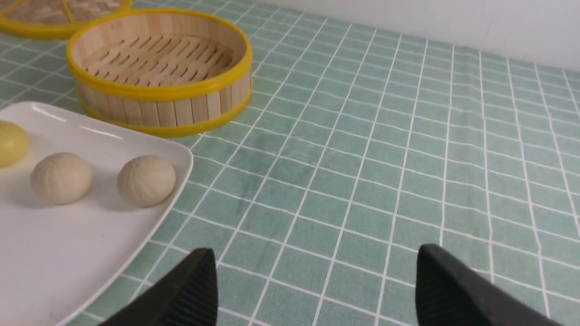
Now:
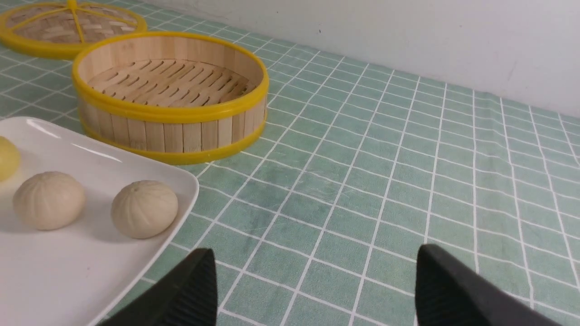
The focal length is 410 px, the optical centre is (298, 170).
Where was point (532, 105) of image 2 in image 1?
[510, 57]
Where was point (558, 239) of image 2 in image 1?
[521, 185]
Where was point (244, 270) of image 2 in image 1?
[238, 229]
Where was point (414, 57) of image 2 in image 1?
[396, 15]
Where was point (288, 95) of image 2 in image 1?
[273, 62]
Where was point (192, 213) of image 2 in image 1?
[189, 181]
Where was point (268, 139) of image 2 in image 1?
[255, 107]
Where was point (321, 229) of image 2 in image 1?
[305, 189]
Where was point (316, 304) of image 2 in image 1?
[301, 254]
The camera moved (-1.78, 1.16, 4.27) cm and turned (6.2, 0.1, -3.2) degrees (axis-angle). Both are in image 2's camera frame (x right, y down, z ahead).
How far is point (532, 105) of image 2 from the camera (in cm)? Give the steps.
Match in image 1: (510, 57)
Lens distortion: small
Without the rotation = (510, 57) rotated by (-6.2, -0.1, 3.2) degrees = (509, 115)
Parallax in x = 509 - 532 = -23 px
Pixels from centre = 509 - 298 = 211 px
Depth = (focal length * move right - pixels from centre * move ahead) / parallax = (410 * (-1.78) - 211 * 4.27) / (-23) = (-729.8 - 900.97) / (-23) = -1630.77 / (-23) = 70.9 cm
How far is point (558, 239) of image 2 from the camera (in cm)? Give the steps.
Match in image 1: (521, 185)
Lens distortion: small
Without the rotation = (521, 185) rotated by (-6.2, -0.1, 3.2) degrees = (520, 242)
Parallax in x = 520 - 558 = -38 px
Pixels from centre = 520 - 298 = 222 px
Depth = (focal length * move right - pixels from centre * move ahead) / parallax = (410 * (-1.78) - 222 * 4.27) / (-38) = (-729.8 - 947.94) / (-38) = -1677.74 / (-38) = 44.2 cm
